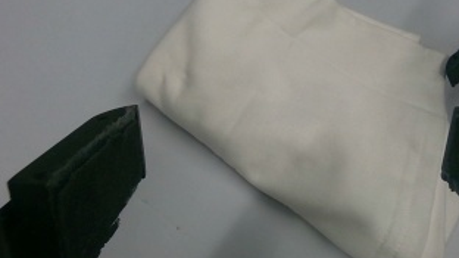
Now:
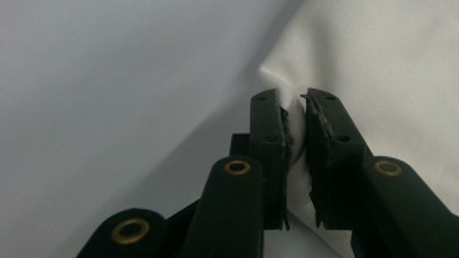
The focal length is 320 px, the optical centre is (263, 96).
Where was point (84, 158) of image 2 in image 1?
[61, 106]
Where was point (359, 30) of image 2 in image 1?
[202, 25]
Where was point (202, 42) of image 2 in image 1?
[134, 49]
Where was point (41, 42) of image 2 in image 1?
[39, 53]
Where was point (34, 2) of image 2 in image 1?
[35, 33]
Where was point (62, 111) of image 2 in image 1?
[49, 85]
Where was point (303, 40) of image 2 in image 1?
[175, 32]
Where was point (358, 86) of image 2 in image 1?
[201, 50]
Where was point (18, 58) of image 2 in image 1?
[25, 61]
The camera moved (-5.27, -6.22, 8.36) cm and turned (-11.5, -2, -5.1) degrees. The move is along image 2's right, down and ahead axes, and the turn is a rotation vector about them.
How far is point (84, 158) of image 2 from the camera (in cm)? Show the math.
Match in image 1: (61, 106)
Lens distortion: small
Without the rotation = (61, 106) rotated by (11.5, 2, 5.1) degrees = (75, 24)
Parallax in y = 24 − 158 = -134 px
Pixels from centre = 24 − 96 = -72 px
Depth = (focal length × move down − pixels from centre × move ahead) ÷ parallax = (320 × (-6.22) − (-72) × 8.36) ÷ (-134) = (-1990.4 − (-601.92)) ÷ (-134) = -1388.48 ÷ (-134) = 10.4 cm
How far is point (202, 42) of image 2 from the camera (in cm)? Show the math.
Match in image 1: (134, 49)
Lens distortion: small
Without the rotation = (134, 49) rotated by (11.5, 2, 5.1) degrees = (148, -30)
Parallax in y = -30 − 42 = -72 px
Pixels from centre = -30 − 96 = -126 px
Depth = (focal length × move down − pixels from centre × move ahead) ÷ parallax = (320 × (-6.22) − (-126) × 8.36) ÷ (-72) = (-1990.4 − (-1053.36)) ÷ (-72) = -937.04 ÷ (-72) = 13.0 cm
